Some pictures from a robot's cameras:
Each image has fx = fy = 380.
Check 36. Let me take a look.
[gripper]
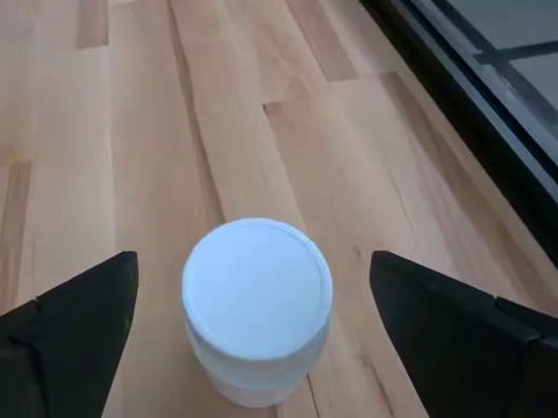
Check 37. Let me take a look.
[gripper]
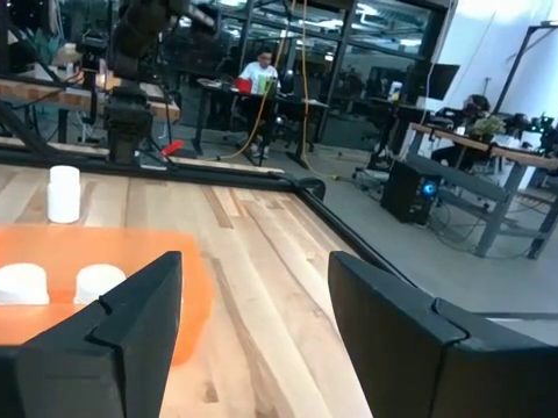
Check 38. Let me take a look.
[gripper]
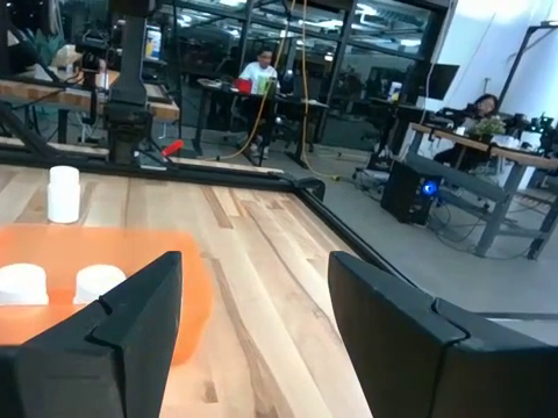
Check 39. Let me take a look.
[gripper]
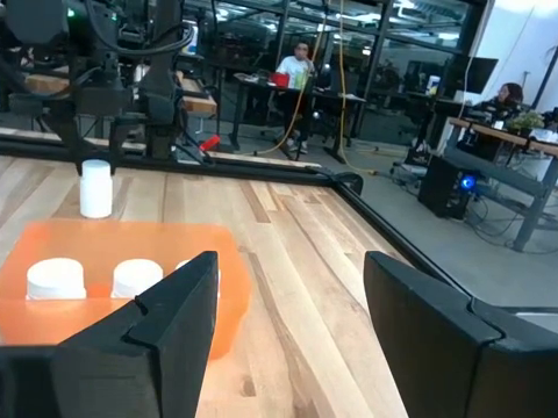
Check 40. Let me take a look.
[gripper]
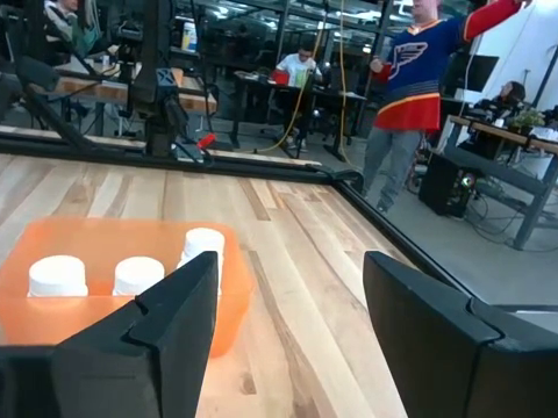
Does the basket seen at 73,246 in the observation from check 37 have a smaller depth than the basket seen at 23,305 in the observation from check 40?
no
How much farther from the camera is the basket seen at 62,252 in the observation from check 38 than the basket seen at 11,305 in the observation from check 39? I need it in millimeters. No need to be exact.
124 mm
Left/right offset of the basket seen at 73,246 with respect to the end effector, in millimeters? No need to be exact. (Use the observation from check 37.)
161 mm to the left
